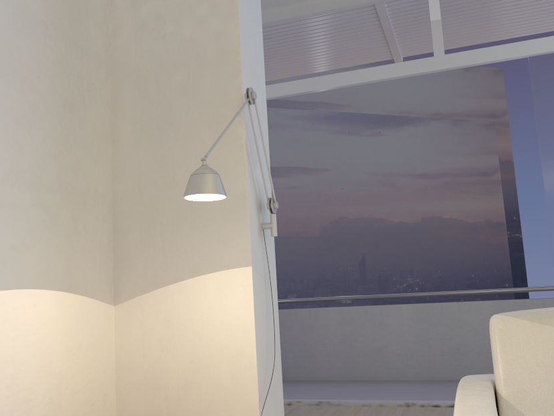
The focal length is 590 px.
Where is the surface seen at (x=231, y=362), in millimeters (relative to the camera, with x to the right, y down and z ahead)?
(-199, 679, 2609)

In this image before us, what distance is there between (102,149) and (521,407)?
6.94 ft

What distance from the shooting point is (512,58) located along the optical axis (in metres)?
4.91

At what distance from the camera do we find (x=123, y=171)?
9.48ft

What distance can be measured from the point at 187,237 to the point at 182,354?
0.53 meters

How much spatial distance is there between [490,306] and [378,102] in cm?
623

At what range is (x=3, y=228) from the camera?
2179 mm

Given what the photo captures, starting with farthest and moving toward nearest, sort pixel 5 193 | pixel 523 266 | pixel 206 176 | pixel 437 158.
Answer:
pixel 523 266
pixel 437 158
pixel 5 193
pixel 206 176

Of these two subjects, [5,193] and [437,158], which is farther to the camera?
[437,158]

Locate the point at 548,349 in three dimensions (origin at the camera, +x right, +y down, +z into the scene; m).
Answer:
(1.03, 0.53, 2.29)

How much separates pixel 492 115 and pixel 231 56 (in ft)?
34.9

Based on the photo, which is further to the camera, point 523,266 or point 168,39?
point 523,266

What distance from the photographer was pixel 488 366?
5.71 metres

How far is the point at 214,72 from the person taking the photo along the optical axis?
9.19 feet

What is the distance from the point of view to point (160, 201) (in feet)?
9.21

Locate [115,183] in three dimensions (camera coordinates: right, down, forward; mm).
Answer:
(-792, -120, 2895)

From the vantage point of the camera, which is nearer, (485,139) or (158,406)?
(158,406)

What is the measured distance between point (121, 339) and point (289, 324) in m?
3.72

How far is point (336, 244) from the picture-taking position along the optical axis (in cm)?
1000

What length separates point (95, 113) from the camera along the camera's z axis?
2.83 metres

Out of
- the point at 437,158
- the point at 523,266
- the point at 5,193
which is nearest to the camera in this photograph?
the point at 5,193

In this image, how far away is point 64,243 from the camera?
2.51 meters

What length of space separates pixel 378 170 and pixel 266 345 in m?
8.14
